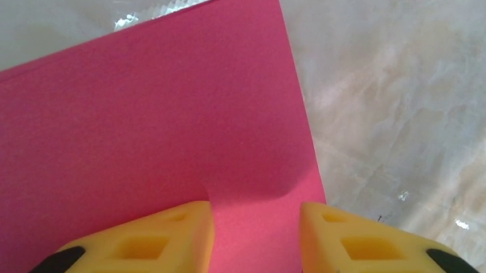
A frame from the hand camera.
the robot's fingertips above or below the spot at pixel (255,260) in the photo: above
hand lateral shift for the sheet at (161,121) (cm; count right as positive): -2
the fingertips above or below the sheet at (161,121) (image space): below
